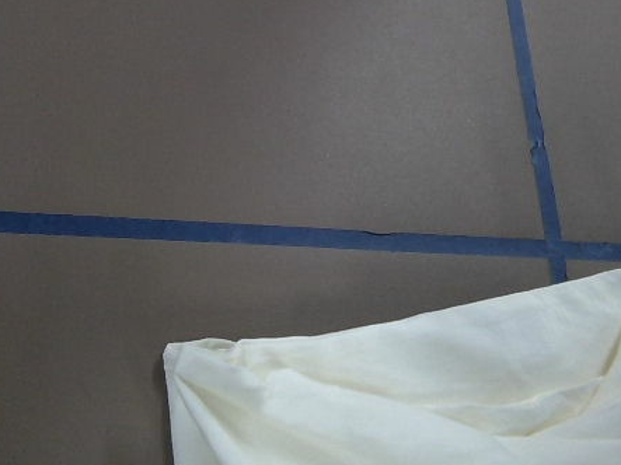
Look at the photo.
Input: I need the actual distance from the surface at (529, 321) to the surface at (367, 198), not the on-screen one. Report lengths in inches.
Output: about 3.8 inches
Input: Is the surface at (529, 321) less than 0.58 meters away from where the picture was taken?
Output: yep
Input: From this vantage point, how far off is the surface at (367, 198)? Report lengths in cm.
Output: about 33.3 centimeters
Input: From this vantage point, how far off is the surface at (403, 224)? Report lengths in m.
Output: about 0.332 meters
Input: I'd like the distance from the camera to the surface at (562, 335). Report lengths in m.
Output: about 0.314 meters
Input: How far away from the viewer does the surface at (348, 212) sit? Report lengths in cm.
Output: about 32.8 centimeters
